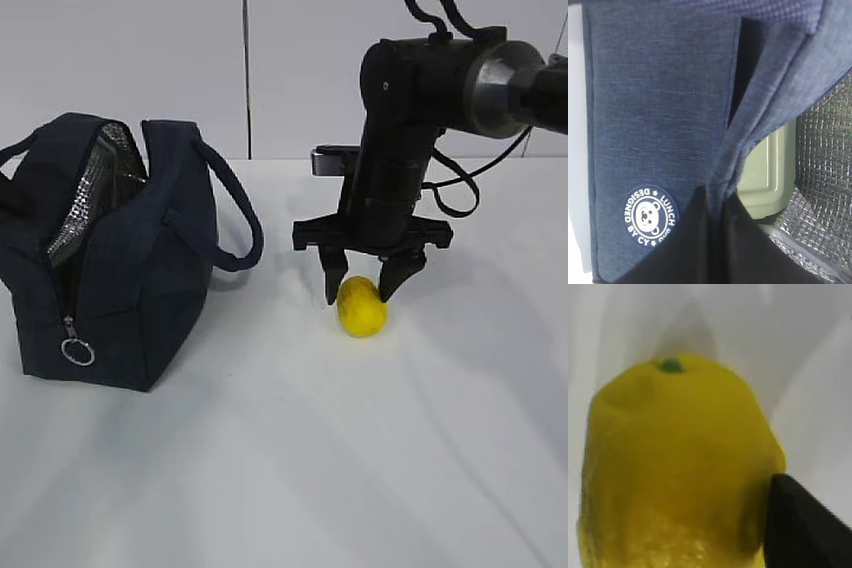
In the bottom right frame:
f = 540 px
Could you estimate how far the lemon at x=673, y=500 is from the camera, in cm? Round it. Roughly 11 centimeters from the viewpoint.
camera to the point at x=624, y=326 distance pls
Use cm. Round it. It's 14 centimeters away.
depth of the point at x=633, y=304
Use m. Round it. About 0.14 meters.
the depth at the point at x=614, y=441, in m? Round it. It's about 0.12 meters away.
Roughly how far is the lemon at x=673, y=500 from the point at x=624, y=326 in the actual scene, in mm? Just about 55 millimeters.
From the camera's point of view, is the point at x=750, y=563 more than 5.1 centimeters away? yes
